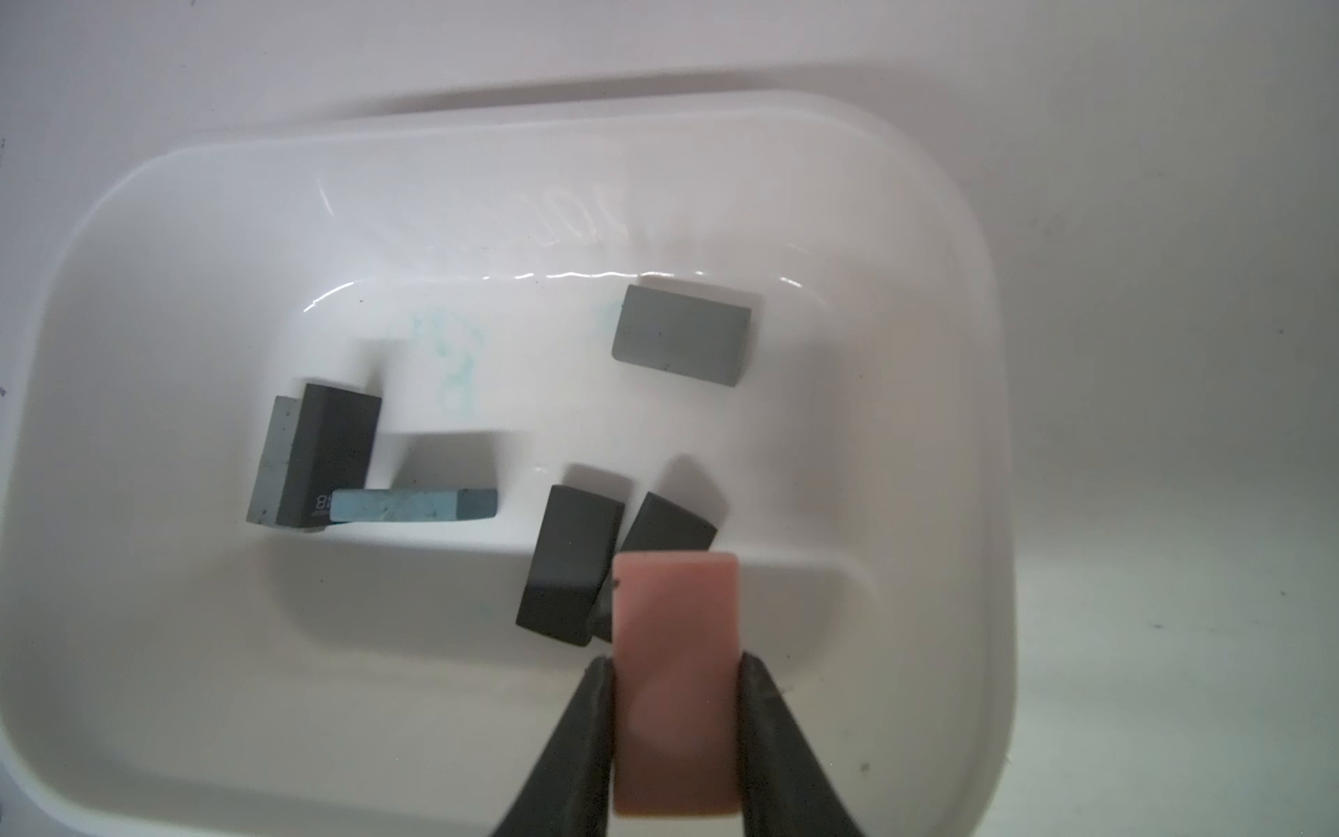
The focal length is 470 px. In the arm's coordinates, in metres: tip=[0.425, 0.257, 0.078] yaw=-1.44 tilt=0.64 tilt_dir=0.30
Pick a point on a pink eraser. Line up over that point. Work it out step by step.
Pink eraser: pixel (674, 615)
Going straight down, the gripper lands at: (673, 682)
Gap right in the picture ≈ 0.002 m
Gap up in the picture ≈ 0.015 m
Picture right, in the arm's axes = (cos(yaw), sin(yaw)) = (cos(-1.44), sin(-1.44)) = (0.130, -0.991)
Picture up, in the arm's axes = (-sin(yaw), cos(yaw)) = (0.991, 0.130)
Move = gap right × picture right + gap up × picture up = 0.002 × (0.130, -0.991) + 0.015 × (0.991, 0.130) = (0.015, 0.000) m
New position = tip + move = (0.425, 0.257) + (0.015, 0.000) = (0.440, 0.257) m
Length of the move = √(0.015² + 0.000²) = 0.015 m
Lined up before the move (within 0.02 m)? 0.015 < 0.02, so yes
